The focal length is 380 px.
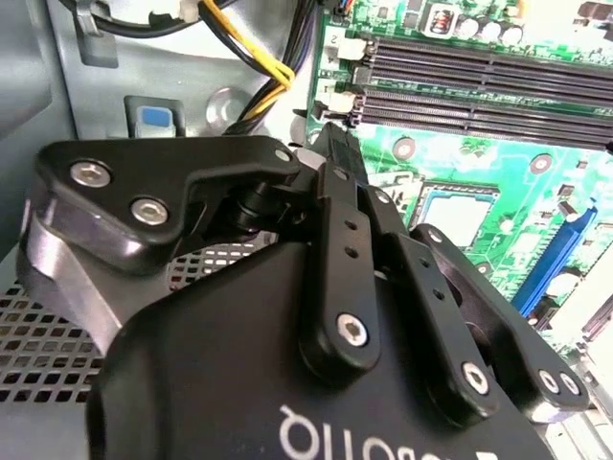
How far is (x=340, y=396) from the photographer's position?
0.215 ft

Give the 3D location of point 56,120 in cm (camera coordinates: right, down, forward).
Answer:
(-11.0, -4.8, 16.6)

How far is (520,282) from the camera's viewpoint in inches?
9.91

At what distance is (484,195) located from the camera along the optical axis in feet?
0.67

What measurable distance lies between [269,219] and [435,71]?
0.333 ft

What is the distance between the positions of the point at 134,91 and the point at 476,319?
0.547 ft

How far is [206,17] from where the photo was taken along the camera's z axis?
0.346ft

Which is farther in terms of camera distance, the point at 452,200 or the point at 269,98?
the point at 452,200

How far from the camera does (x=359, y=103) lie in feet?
0.51

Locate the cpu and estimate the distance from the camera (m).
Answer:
[459, 216], 0.208 m

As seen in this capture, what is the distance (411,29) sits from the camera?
0.504 feet

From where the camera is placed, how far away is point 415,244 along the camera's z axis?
10.9 centimetres

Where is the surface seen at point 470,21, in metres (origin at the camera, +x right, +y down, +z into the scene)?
(0.064, -0.079, 0.144)

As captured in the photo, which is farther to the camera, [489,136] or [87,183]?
[489,136]

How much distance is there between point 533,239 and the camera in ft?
0.75

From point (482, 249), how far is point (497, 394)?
17.4 cm

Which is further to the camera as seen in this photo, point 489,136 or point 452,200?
point 452,200
